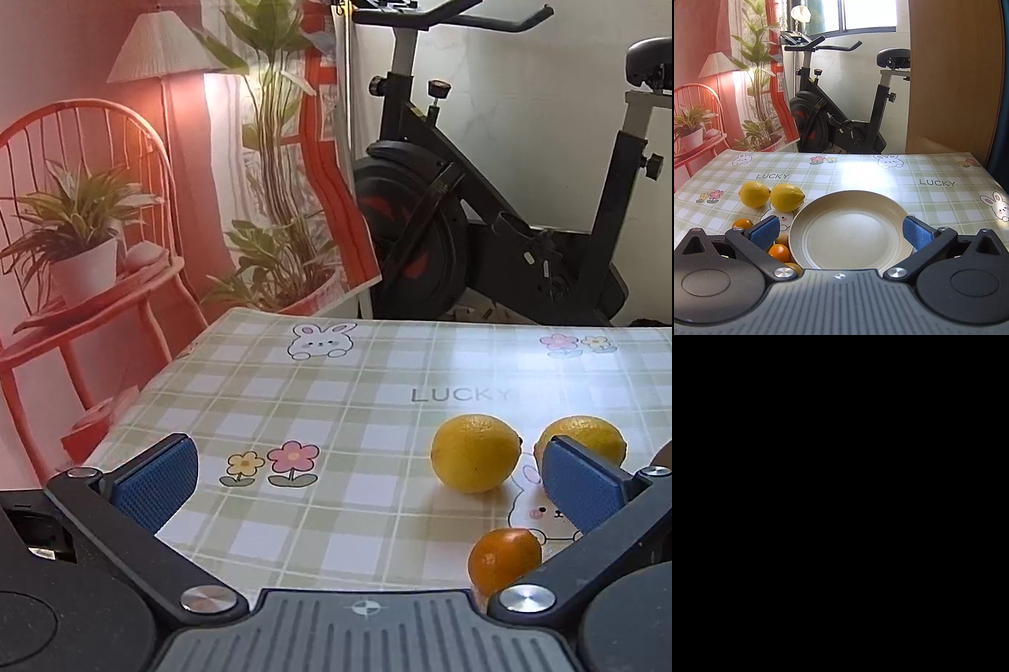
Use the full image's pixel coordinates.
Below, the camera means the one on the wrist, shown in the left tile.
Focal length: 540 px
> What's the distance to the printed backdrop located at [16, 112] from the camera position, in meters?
0.643m
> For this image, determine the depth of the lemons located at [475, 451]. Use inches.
13.1in
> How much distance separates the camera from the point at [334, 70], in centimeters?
114.3cm
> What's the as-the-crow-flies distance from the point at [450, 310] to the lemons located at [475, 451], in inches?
42.7in
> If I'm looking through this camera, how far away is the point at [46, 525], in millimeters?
89mm
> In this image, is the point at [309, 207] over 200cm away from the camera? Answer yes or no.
No
